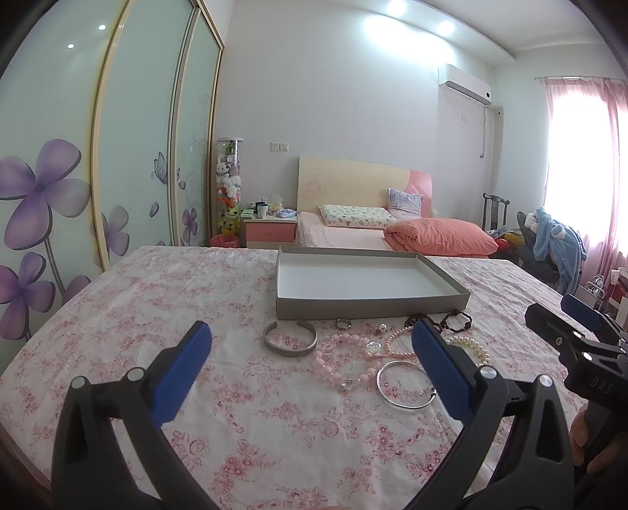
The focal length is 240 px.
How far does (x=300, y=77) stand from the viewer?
6.287ft

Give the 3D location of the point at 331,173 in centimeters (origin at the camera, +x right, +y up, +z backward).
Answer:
(17.9, 80.6, -225.8)

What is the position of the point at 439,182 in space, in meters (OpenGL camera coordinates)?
(1.488, 0.870, -2.482)

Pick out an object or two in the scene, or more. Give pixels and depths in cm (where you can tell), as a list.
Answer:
- bed (347, 238): 171.9 cm
- shallow grey tray (369, 303): 32.4 cm
- small ring (342, 323)
- thin silver bangle (404, 385)
- grey cuff bangle (289, 343)
- pink bead bracelet (340, 361)

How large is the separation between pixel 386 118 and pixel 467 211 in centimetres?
161.4

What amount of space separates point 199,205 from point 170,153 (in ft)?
2.392

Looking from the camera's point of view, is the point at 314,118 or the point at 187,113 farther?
the point at 314,118

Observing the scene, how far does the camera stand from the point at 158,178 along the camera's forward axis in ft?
3.855

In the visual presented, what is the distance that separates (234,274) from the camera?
0.436 m

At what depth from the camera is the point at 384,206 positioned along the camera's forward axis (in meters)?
2.422

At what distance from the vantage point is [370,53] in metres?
1.859

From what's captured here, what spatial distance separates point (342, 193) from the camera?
232.5 centimetres

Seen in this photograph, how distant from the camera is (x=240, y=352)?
0.253m

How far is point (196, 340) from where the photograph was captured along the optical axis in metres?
0.090

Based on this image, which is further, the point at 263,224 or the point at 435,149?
the point at 435,149

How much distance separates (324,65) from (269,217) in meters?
1.680

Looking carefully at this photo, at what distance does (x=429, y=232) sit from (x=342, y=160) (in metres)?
1.275

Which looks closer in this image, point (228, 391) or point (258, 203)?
point (228, 391)
